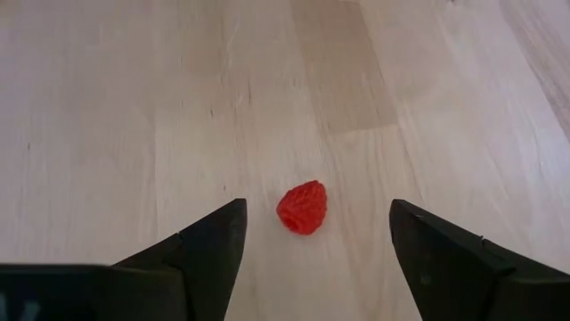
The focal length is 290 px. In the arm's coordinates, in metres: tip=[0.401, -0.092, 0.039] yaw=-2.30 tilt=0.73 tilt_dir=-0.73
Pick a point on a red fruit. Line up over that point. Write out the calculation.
Red fruit: at (301, 208)
Spot straight below the gripper: (309, 225)
Gap right in the image ~ -0.004 m
Gap up in the image ~ 0.007 m
Image right, in the arm's axes = (cos(yaw), sin(yaw)) = (cos(-2.30), sin(-2.30)) = (-0.666, -0.746)
Image up, in the arm's axes = (-sin(yaw), cos(yaw)) = (0.746, -0.666)
Move = gap right * image right + gap up * image up = -0.004 * (-0.666, -0.746) + 0.007 * (0.746, -0.666) = (0.008, -0.002) m
New position = tip + move = (0.401, -0.092) + (0.008, -0.002) = (0.409, -0.094) m
Length of the move = sqrt(0.008**2 + (-0.002)**2) = 0.008 m
Lined up before the move (within 0.02 m)? 0.008 < 0.02, so yes
